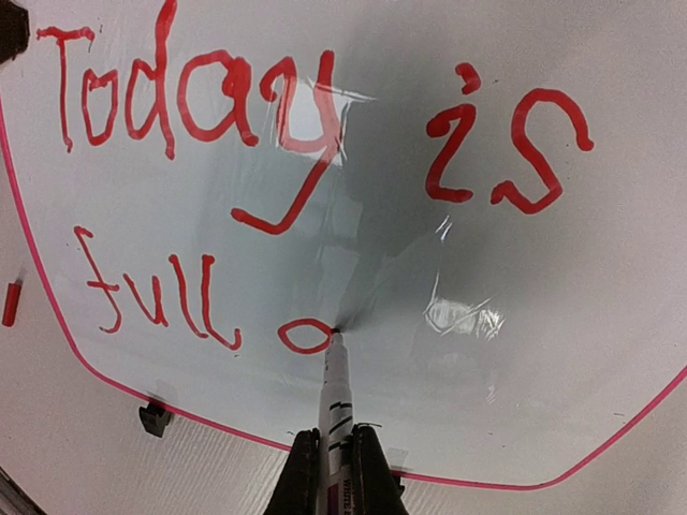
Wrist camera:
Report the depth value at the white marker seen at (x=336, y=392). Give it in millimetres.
~107 millimetres.

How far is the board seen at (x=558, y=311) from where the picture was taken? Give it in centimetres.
~11.8 centimetres.

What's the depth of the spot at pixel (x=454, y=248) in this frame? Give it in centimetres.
~11.3 centimetres.

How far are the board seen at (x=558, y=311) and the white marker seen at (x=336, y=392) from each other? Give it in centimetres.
~8.5 centimetres.

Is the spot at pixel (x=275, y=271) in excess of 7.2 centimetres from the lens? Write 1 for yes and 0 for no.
1

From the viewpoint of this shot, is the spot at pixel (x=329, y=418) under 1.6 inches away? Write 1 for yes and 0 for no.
0

